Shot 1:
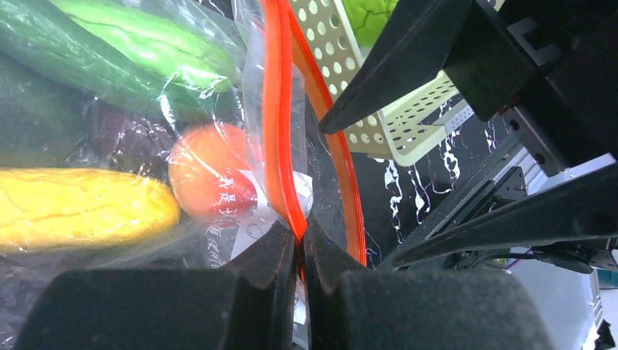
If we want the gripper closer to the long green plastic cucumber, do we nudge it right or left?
Left
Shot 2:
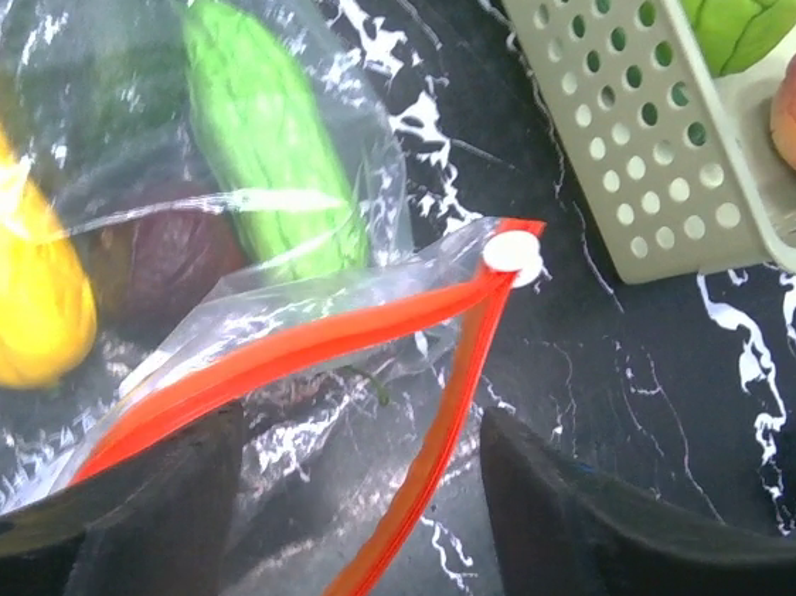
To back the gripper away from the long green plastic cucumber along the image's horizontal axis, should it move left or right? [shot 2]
Right
